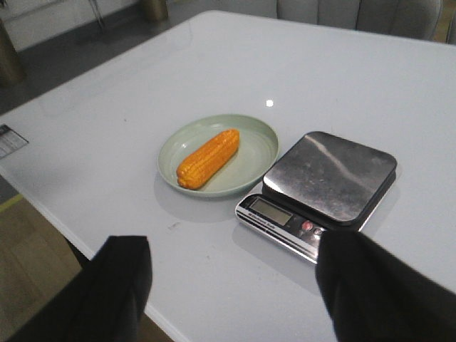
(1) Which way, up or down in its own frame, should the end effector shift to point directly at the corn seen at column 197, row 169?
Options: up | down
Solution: down
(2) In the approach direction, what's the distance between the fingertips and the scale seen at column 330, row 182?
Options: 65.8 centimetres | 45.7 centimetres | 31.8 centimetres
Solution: 31.8 centimetres
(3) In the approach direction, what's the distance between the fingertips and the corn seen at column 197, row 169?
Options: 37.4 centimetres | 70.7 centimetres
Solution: 37.4 centimetres
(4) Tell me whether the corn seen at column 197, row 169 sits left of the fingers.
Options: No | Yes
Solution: Yes
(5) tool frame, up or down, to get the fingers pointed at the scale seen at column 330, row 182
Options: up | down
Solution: down
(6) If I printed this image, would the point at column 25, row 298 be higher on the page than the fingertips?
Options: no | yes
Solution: no
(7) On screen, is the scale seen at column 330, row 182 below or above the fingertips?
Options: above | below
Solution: above
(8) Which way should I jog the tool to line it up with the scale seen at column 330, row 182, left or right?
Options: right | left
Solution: right
